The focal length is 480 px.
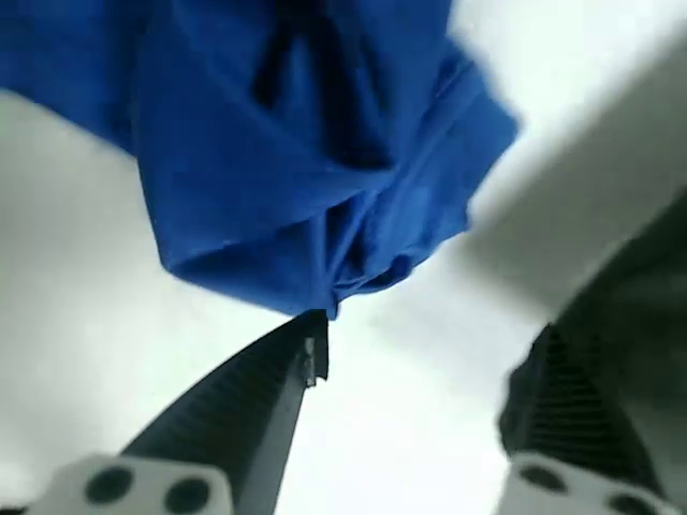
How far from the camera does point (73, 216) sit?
0.178 metres

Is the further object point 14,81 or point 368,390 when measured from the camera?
point 368,390

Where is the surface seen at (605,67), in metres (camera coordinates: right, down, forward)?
(0.077, -0.059, 0.150)

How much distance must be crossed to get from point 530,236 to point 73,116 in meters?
0.162

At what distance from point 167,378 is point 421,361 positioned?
10.9cm

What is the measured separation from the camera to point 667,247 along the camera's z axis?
0.418 feet

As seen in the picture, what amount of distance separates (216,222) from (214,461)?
0.092 meters

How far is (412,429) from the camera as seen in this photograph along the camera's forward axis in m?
0.215

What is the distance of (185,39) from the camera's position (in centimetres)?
13.9

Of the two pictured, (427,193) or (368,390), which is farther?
(368,390)

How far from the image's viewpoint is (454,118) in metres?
0.149

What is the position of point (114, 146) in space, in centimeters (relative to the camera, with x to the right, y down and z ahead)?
(-8.2, -3.8, 16.6)

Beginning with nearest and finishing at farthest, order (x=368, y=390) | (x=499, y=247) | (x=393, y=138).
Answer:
(x=393, y=138), (x=499, y=247), (x=368, y=390)

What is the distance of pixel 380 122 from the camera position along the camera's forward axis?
142 millimetres

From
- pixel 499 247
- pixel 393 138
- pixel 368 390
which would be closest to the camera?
pixel 393 138

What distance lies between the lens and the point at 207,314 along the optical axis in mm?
194

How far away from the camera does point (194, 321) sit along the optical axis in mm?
196

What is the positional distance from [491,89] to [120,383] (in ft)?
0.622

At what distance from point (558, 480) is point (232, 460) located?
52mm

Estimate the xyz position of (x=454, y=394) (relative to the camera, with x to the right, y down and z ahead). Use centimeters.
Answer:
(4.2, 5.8, 20.5)

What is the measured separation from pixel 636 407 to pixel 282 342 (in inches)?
3.54

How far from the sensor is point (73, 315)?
197 millimetres

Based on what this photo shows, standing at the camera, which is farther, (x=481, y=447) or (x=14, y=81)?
(x=481, y=447)
